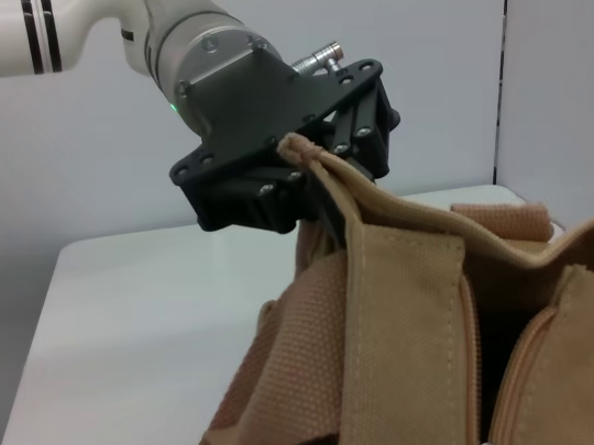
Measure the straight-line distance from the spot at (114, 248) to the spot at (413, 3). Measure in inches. It comes to 19.0 in.
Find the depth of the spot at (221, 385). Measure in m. I'd estimate 0.574 m.
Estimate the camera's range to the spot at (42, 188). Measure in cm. It's roughly 83.2 cm from the lens.
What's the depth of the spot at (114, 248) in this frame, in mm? I'd say 827 mm.
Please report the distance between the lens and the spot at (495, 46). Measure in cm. Somewhere near 88.0 cm.
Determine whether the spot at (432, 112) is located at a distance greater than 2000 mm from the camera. No.
